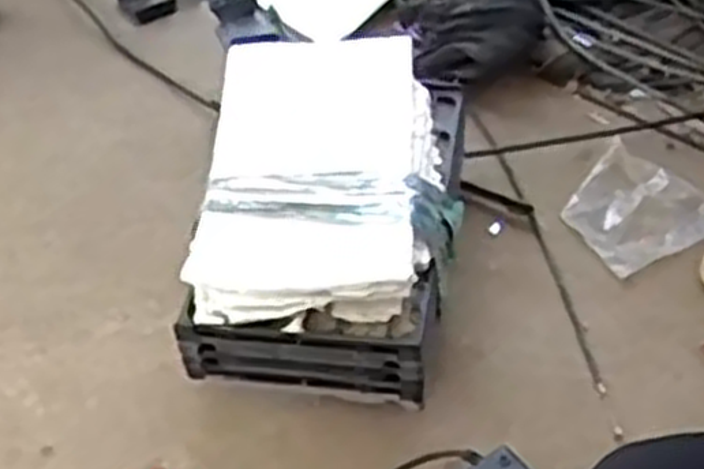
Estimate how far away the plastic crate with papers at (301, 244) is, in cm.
90.4
